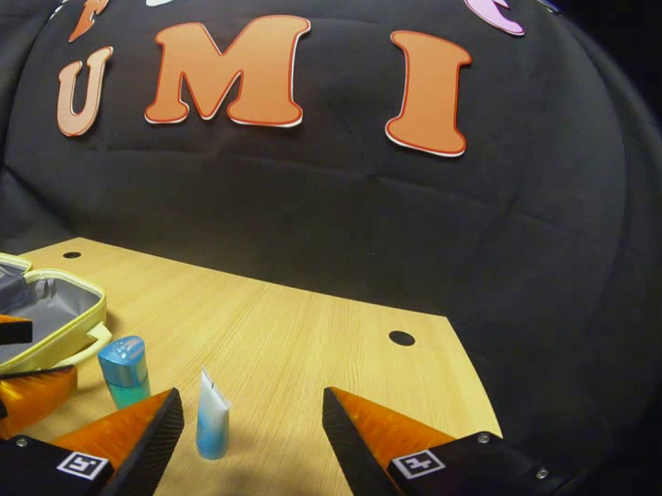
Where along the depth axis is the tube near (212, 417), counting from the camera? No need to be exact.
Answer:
7 inches
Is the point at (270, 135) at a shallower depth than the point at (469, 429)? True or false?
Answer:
False
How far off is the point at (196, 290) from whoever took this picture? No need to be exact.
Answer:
22 inches
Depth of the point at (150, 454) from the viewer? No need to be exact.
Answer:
3 inches
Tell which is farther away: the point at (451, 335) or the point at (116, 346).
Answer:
The point at (451, 335)
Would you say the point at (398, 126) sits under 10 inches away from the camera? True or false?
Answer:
False
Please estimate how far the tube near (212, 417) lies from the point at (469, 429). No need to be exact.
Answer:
14 inches
